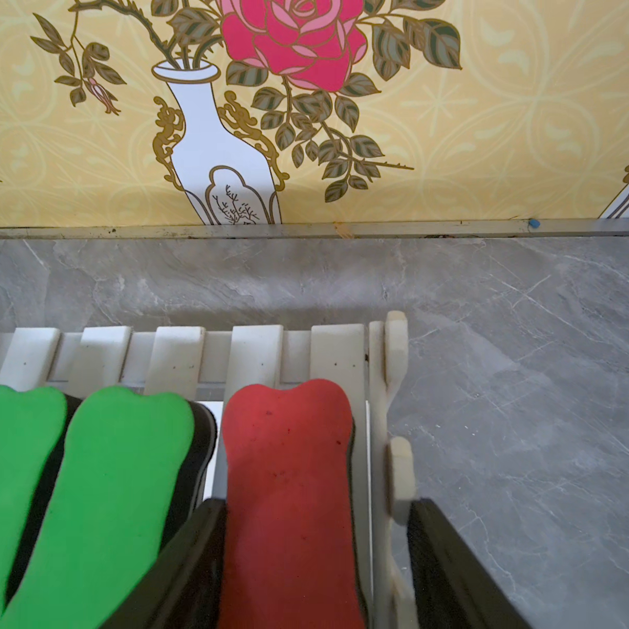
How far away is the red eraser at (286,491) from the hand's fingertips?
0.013 metres
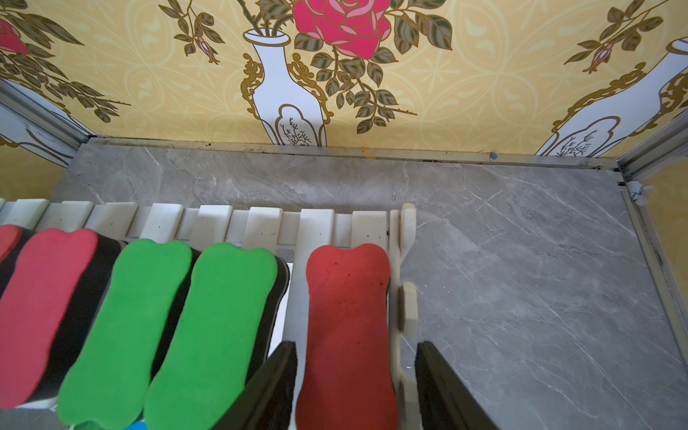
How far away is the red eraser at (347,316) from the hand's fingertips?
0.014 metres
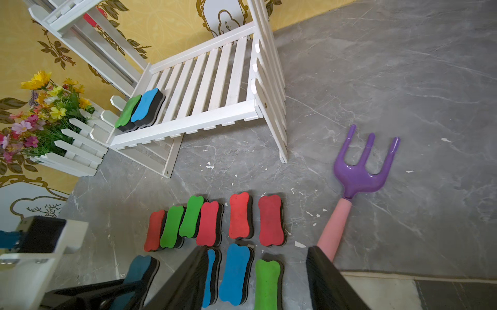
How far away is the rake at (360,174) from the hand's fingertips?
0.236 metres
